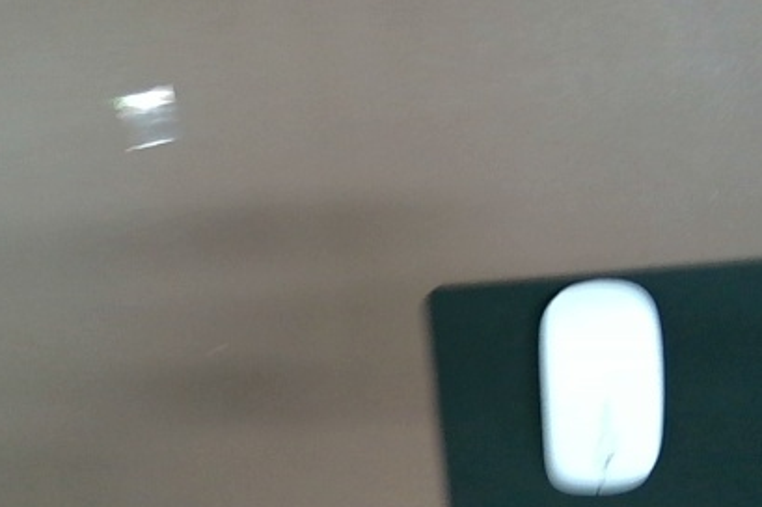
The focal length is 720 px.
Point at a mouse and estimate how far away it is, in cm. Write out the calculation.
Pixel: (598, 325)
Edge pixels: (541, 386), (662, 386)
Size in the image = 662 - 541 = 121 px
Real size ≈ 6.3 cm
Depth = focal length · real size / size in the image = 720 · 6.3 / 121 = 37.5 cm
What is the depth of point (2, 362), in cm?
42.8
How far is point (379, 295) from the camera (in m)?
0.390
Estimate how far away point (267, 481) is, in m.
0.423
